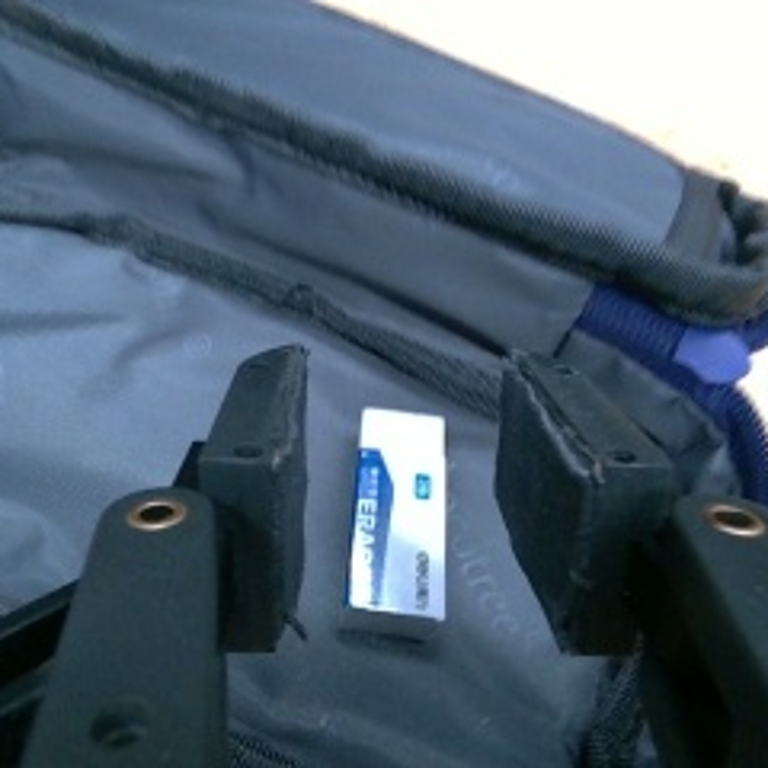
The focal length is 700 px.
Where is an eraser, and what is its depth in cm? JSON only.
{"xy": [398, 574], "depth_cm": 12.7}
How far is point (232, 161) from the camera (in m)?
0.153
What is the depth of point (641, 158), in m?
0.171
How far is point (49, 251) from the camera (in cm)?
16.9
